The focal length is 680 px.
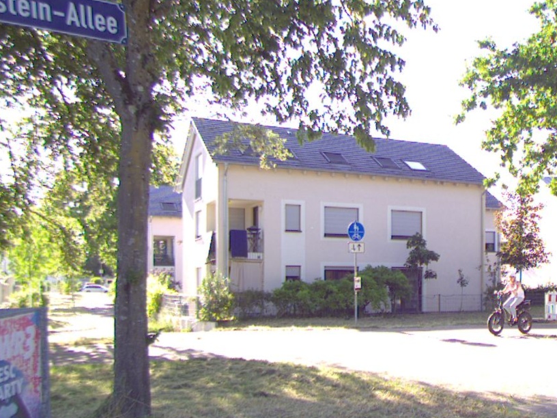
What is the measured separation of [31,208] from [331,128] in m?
15.6

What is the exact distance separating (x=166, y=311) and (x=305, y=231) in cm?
768

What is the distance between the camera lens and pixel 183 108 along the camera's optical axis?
21.0 feet

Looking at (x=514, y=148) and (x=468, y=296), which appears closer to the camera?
(x=514, y=148)

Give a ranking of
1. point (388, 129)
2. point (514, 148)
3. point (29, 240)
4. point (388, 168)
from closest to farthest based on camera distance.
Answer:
point (388, 129), point (514, 148), point (29, 240), point (388, 168)

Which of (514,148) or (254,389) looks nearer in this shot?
(254,389)

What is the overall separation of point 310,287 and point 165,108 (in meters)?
24.6

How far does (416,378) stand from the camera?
9.71 metres

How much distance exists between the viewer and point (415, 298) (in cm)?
3500

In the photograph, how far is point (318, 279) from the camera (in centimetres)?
3074

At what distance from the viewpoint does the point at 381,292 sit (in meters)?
30.1

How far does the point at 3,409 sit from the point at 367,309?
25.6 meters

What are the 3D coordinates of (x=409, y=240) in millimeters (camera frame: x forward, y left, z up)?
(32751, -6373, -1420)

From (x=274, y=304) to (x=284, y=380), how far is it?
2351 cm

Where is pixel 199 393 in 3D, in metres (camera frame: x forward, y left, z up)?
(7.92, 0.89, -2.04)

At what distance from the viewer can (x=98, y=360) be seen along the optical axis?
471 inches

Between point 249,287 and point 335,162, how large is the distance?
7.40 m

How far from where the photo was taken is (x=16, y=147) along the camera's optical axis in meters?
21.5

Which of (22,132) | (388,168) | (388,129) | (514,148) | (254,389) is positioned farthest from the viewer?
(388,168)

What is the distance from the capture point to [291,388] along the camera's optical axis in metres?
8.37

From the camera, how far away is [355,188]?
112ft

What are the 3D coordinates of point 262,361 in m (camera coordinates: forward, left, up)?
(10.91, 0.24, -2.34)

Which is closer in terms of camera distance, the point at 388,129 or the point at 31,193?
the point at 388,129
